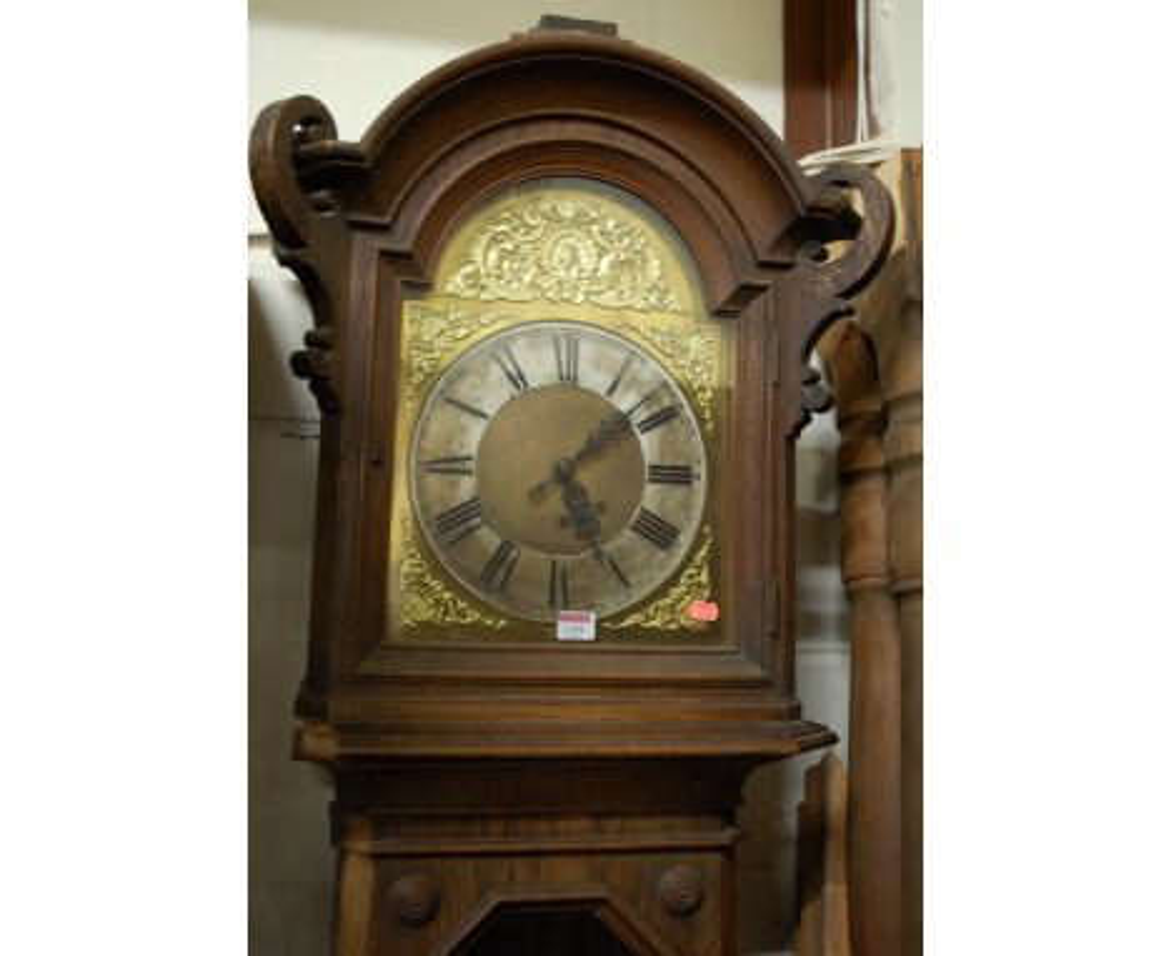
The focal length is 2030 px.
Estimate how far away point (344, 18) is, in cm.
224.3
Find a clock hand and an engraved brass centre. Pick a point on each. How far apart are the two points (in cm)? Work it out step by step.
Clock hand: pixel (596, 441), depth ≈ 193.2 cm
Engraved brass centre: pixel (536, 469), depth ≈ 191.4 cm
Difference in the image plane ≈ 6.2 cm
Depth difference = 193.2 - 191.4 = 1.8 cm
Straight-line distance = √(difference in the image plane² + depth difference²) = √(6.2² + 1.8²) = 6.5 cm
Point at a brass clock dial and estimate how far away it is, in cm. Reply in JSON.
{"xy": [559, 471], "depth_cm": 191.9}
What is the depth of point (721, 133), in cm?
196.3
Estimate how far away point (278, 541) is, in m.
2.147
